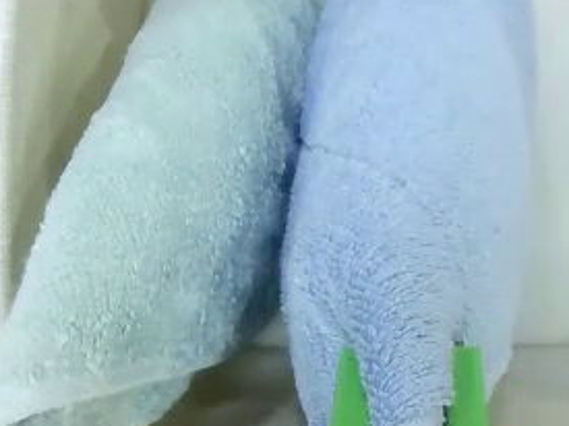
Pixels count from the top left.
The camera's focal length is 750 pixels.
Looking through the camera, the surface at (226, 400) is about 0.271 m away.
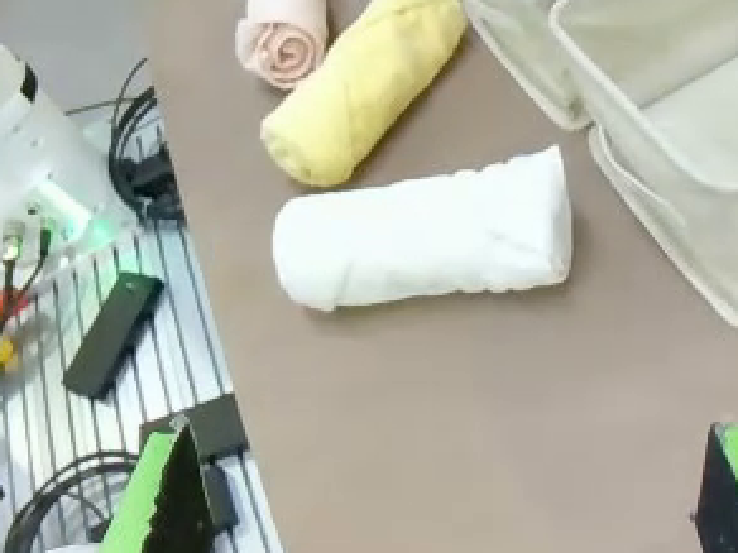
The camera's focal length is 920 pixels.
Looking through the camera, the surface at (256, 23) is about 0.822 m away.
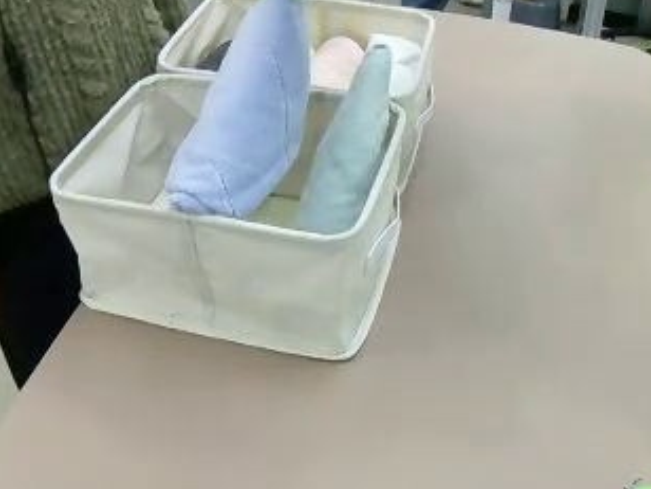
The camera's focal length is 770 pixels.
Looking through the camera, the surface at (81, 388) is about 0.640 m away.
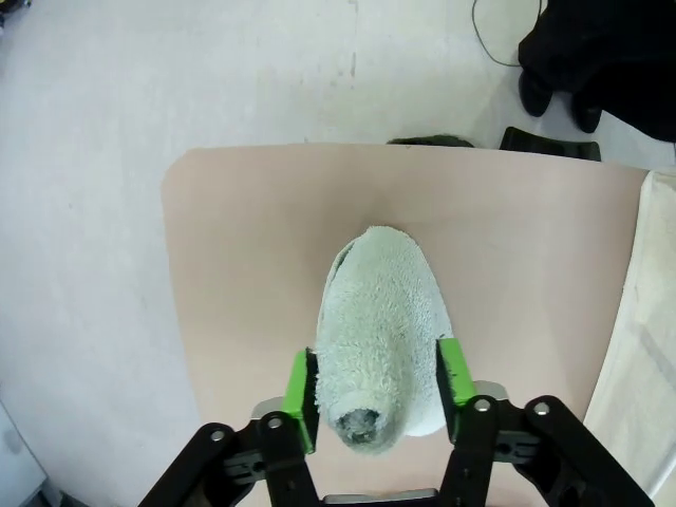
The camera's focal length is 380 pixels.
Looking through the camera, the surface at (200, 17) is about 1.076 m away.
